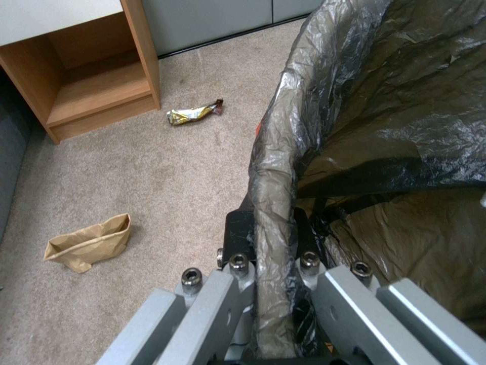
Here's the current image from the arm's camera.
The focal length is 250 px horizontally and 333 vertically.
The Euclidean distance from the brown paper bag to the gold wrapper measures forty-eight centimetres.
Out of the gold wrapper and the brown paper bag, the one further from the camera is the gold wrapper.
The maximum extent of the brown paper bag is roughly twenty centimetres.
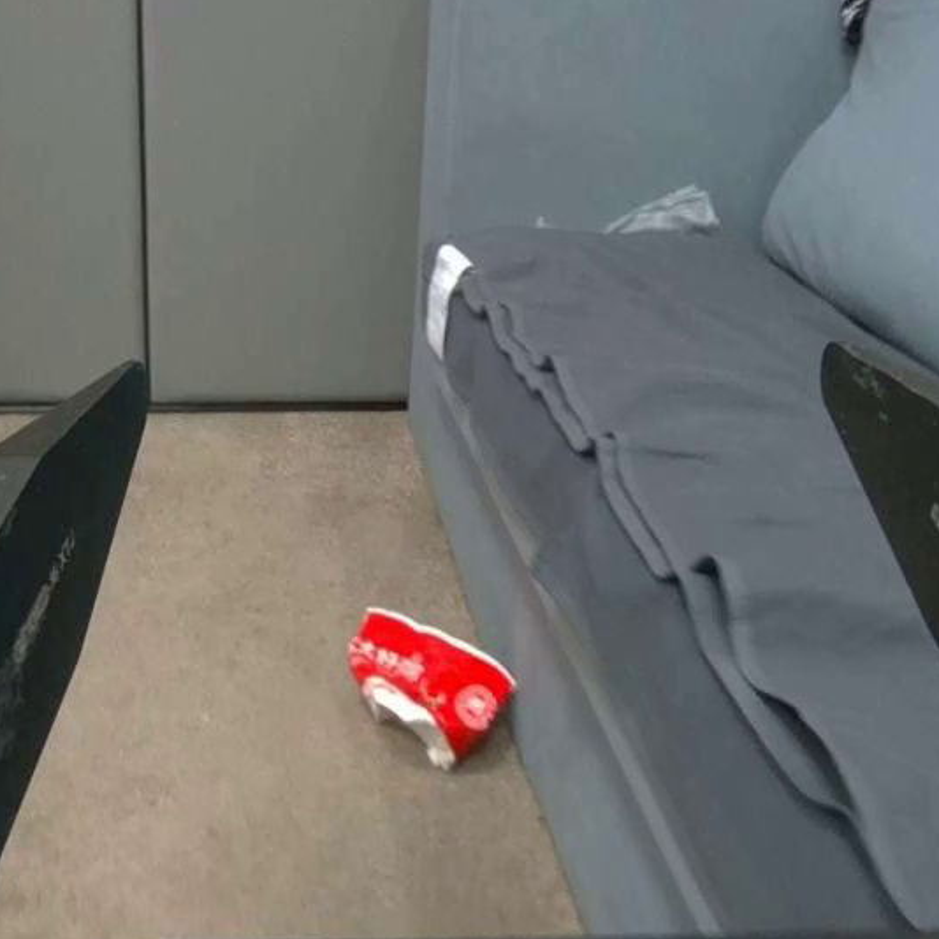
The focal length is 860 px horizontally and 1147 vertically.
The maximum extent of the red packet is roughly sixteen centimetres.
